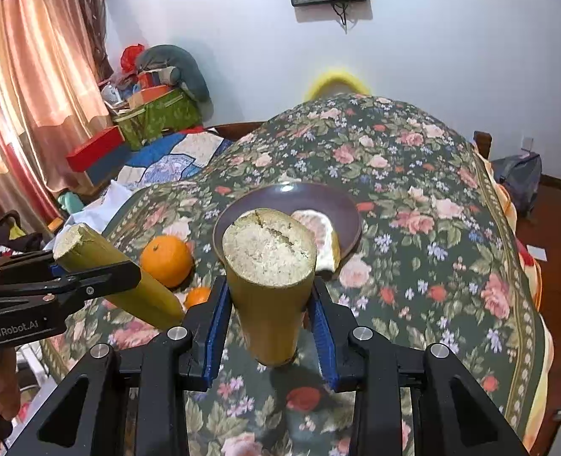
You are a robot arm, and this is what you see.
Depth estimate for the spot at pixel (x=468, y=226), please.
11.9 inches

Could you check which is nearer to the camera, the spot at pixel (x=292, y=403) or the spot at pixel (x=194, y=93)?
The spot at pixel (x=292, y=403)

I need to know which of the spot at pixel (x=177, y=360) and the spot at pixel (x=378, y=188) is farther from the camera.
The spot at pixel (x=378, y=188)

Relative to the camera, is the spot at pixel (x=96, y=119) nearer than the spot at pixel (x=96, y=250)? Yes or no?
No

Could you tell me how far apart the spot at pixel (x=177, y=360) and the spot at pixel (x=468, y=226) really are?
15.1 inches

